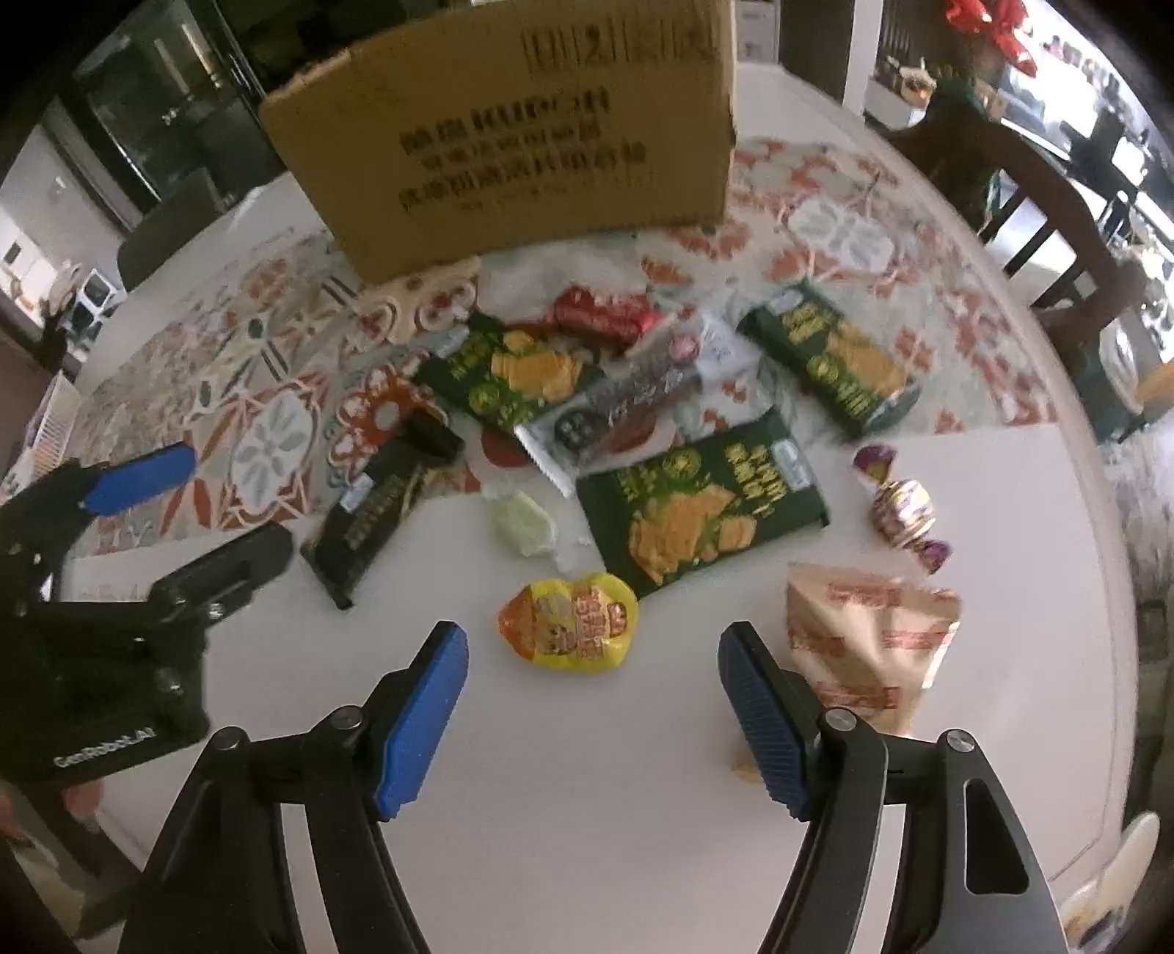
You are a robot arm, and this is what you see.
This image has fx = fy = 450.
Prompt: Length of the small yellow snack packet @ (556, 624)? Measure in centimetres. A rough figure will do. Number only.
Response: 5

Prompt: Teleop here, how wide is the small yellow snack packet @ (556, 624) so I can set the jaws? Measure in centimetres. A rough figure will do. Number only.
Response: 3

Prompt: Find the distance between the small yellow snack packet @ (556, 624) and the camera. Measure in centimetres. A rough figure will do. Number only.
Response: 15

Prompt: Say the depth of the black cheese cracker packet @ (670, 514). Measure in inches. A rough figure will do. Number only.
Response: 6

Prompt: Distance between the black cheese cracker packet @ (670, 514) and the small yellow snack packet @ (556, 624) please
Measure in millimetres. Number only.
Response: 55

